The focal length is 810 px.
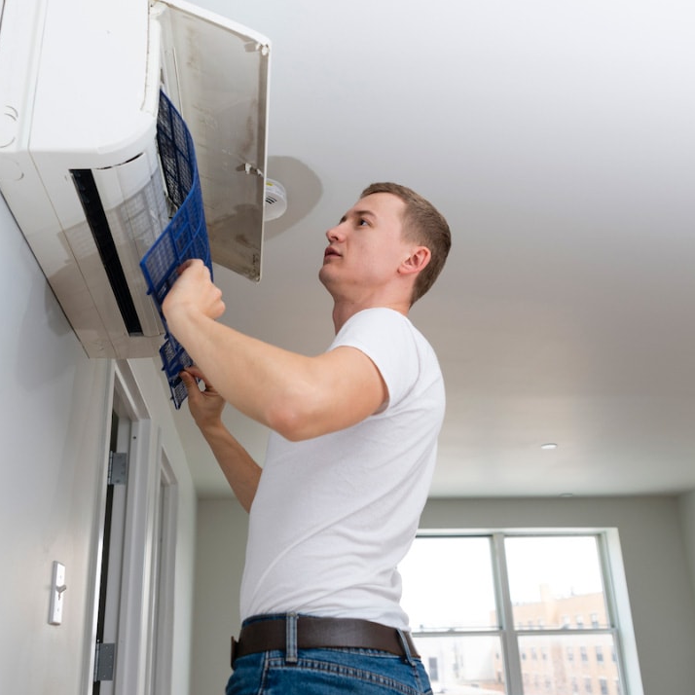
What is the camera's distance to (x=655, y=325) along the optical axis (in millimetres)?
3255

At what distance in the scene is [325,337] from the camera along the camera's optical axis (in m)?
3.32

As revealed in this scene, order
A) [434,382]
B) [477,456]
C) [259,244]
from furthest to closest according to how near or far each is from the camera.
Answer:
[477,456], [259,244], [434,382]

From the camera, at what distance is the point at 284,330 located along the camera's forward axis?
3.24 meters

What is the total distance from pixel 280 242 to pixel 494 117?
84 cm

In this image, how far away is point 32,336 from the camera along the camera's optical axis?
4.59ft

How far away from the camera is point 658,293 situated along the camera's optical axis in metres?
2.98

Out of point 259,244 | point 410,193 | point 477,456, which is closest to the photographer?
point 410,193

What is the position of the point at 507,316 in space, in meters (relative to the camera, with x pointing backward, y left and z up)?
(-3.15, -0.62, 0.12)

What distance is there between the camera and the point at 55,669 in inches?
66.1

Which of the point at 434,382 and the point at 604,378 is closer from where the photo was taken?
the point at 434,382

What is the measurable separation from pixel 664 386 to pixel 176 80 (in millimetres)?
3175

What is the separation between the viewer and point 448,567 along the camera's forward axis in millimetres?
6605

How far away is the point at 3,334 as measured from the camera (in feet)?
4.07

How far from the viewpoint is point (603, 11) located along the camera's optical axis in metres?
1.68

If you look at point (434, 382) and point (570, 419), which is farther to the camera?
point (570, 419)

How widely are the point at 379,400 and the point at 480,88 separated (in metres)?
1.11

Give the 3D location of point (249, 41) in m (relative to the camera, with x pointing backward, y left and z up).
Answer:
(-1.36, 0.16, 0.51)

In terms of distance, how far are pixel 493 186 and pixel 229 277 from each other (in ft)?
3.23

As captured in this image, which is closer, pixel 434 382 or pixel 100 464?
pixel 434 382

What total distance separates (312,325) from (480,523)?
3.82 metres

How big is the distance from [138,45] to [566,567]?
246 inches

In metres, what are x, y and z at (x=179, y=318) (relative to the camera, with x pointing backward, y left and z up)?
(-1.07, 0.22, 0.04)
